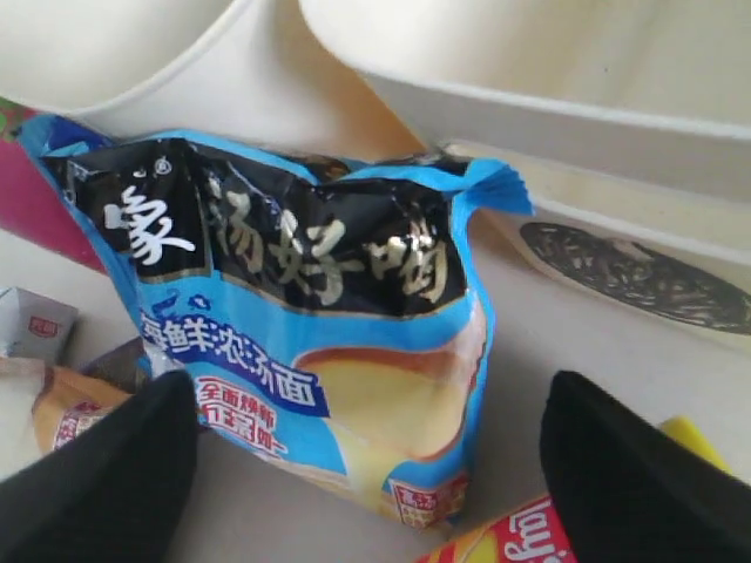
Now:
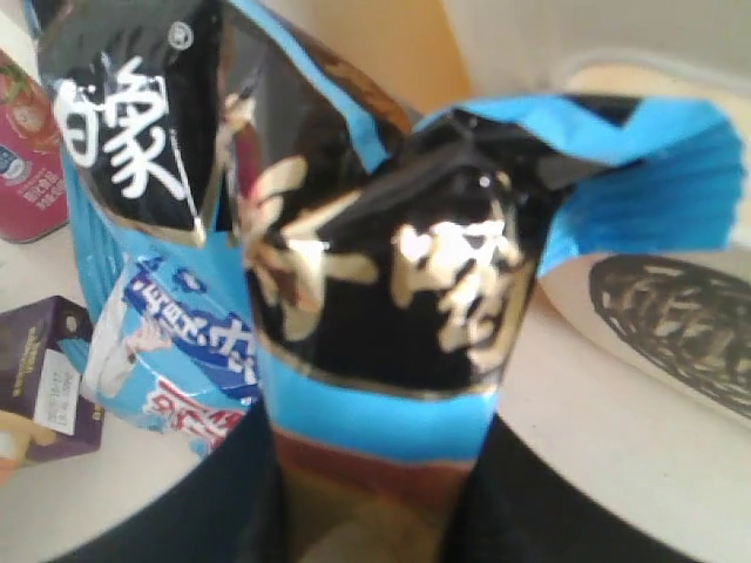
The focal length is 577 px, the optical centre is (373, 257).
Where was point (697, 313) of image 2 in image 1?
[581, 251]
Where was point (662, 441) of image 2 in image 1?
[615, 342]
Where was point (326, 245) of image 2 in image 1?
[336, 258]
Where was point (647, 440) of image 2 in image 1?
[604, 343]
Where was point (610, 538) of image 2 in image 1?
on the gripper
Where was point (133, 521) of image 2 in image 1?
on the gripper
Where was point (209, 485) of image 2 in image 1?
on the gripper
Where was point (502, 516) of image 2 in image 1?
on the gripper
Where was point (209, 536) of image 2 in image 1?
on the gripper
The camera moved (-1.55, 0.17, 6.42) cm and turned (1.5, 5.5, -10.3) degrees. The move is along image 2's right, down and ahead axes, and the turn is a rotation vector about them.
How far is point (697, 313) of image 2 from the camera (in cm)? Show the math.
In image 1: (581, 251)
Lens distortion: small
Corrected for the turn = (581, 251) rotated by (-1.5, -5.5, 10.3) degrees = (517, 297)
Parallax in x = 517 − 697 = -180 px
Pixels from centre = 517 − 373 = 144 px
Depth = (focal length × move right − pixels from centre × move ahead) / parallax = (577 × (-1.55) − 144 × 6.42) / (-180) = (-894.35 − 924.48) / (-180) = -1818.83 / (-180) = 10.1 cm
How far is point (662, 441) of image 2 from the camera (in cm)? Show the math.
In image 1: (615, 342)
Lens distortion: small
Corrected for the turn = (615, 342) rotated by (-1.5, -5.5, 10.3) degrees = (534, 390)
Parallax in x = 534 − 662 = -128 px
Pixels from centre = 534 − 373 = 161 px
Depth = (focal length × move right − pixels from centre × move ahead) / parallax = (577 × (-1.55) − 161 × 6.42) / (-128) = (-894.35 − 1033.62) / (-128) = -1927.97 / (-128) = 15.1 cm
